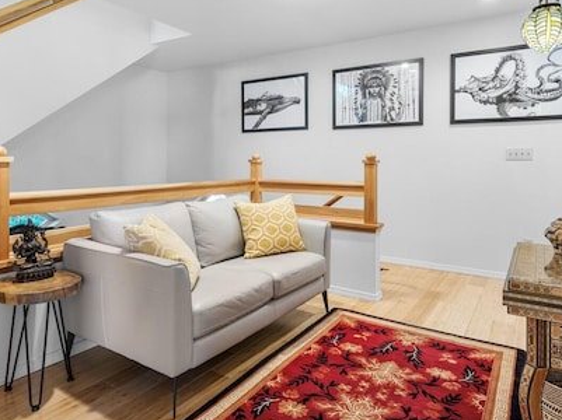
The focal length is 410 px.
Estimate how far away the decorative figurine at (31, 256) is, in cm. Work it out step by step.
Edge pixels: (29, 222), (29, 282)
Real span ~ 29.1 cm
Span in pixels = 282 - 222 = 60 px
Distance = focal length * real span / span in pixels = 410 * 29.1 / 60 = 198.8 cm
